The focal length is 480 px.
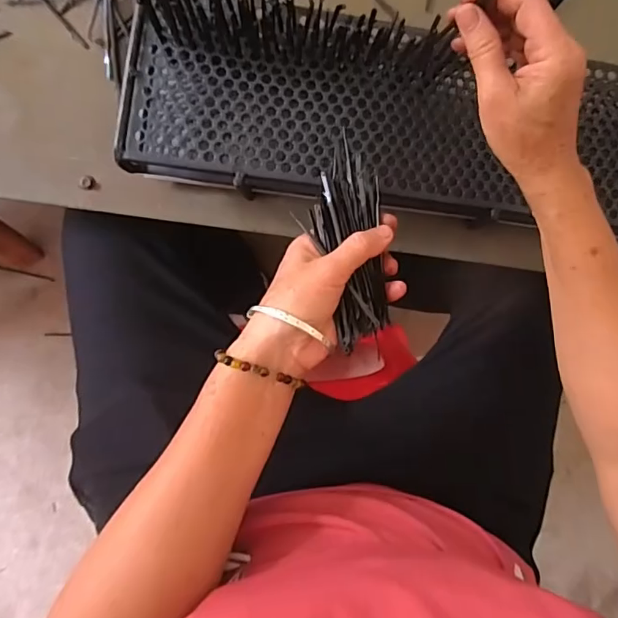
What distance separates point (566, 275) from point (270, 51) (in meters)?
0.284

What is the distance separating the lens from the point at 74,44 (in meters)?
0.448

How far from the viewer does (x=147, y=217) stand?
0.463 metres

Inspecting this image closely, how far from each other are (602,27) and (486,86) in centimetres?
35.3

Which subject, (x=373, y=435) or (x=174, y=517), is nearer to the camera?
(x=174, y=517)

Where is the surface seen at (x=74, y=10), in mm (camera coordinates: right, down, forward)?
(-213, -275, 443)

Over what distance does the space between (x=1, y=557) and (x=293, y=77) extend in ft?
3.476

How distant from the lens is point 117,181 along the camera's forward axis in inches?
18.27

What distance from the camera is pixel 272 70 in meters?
0.374

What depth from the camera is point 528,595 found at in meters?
0.272

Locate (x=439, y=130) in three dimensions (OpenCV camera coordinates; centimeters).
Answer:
(10.9, -14.9, 37.5)

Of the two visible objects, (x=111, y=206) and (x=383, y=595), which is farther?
(x=111, y=206)

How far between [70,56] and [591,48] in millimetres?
557

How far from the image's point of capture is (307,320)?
32.0cm

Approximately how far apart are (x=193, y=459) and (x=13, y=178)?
1.035ft

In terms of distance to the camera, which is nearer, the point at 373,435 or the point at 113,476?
the point at 113,476

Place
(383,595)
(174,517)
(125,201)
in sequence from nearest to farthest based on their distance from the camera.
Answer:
1. (383,595)
2. (174,517)
3. (125,201)

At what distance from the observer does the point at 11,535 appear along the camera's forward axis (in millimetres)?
1042

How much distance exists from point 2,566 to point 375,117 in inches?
42.88

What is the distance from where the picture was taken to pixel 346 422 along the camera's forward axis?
0.571 metres

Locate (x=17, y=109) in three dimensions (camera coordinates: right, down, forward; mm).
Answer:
(-260, -184, 458)

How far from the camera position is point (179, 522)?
1.061 feet

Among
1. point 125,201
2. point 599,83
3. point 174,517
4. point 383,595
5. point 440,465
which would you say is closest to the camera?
point 383,595
